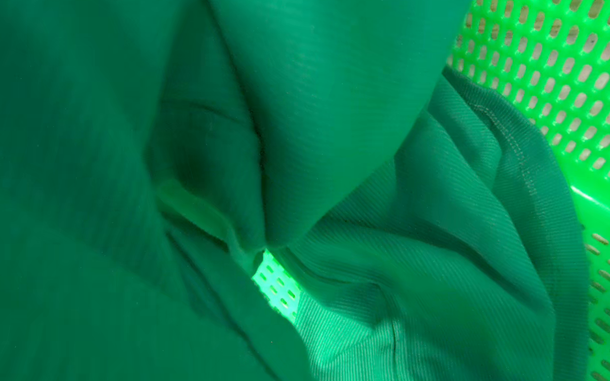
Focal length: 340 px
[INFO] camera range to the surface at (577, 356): 143 millimetres
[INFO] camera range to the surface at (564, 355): 145 millimetres
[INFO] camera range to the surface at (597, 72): 144 millimetres
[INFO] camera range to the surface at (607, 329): 148 millimetres
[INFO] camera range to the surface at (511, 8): 159 millimetres
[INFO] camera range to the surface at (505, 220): 145 millimetres
